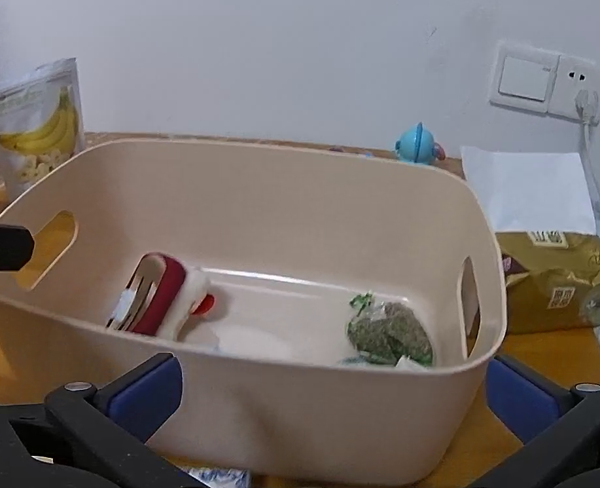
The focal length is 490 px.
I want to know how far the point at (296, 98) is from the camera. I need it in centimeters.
65.3 centimeters.

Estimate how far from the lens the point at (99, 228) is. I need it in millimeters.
382 millimeters.

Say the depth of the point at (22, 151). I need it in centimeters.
48.9 centimeters.

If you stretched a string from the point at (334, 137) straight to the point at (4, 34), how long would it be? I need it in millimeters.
572 millimeters.

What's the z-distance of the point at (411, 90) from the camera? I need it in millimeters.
622 millimeters.

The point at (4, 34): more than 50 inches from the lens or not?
No.

